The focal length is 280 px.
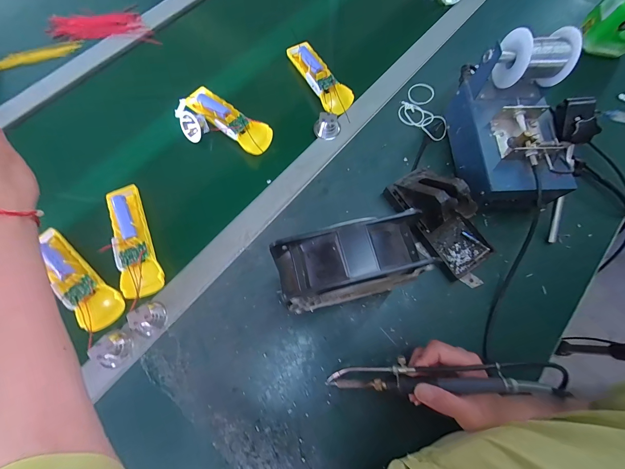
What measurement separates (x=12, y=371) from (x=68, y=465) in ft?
0.224

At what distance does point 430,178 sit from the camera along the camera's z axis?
1.241ft

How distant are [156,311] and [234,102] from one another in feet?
1.152

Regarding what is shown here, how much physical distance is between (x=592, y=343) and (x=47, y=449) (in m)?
0.993

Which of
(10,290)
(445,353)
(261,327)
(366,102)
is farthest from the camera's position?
(366,102)

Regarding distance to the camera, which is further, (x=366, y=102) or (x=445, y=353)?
(x=366, y=102)

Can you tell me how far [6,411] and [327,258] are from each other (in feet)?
0.735

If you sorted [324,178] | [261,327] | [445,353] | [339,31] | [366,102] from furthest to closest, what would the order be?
[339,31]
[366,102]
[324,178]
[261,327]
[445,353]

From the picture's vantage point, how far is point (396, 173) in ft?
1.410

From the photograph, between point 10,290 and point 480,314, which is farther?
point 480,314

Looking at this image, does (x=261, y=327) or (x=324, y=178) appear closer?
(x=261, y=327)

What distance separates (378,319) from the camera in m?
0.365

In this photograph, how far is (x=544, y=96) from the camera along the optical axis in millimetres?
383

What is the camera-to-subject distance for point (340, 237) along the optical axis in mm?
243

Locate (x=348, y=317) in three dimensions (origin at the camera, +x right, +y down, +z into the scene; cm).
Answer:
(4.7, 10.9, 36.5)

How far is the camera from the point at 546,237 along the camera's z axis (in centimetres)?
40.0

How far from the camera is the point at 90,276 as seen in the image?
0.359m

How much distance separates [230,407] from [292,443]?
8.3 centimetres

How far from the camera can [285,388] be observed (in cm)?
33.8

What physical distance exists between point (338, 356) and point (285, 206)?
0.215m

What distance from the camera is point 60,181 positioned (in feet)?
1.361

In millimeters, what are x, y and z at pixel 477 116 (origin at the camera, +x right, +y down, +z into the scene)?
(226, -162, 380)

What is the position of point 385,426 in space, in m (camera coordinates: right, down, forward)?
(0.082, 0.214, 0.309)
